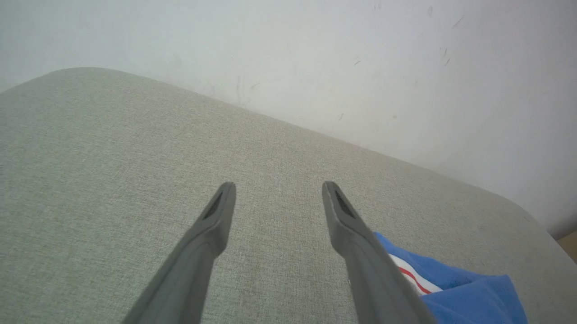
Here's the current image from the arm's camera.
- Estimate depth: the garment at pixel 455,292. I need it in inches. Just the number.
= 8.2
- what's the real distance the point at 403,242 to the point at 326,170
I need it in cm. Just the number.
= 13.4
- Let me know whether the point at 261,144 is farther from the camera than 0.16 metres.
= yep
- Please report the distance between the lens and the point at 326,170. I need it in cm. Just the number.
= 33.0
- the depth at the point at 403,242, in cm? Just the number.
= 26.5
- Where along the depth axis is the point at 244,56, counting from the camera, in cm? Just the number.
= 49.7
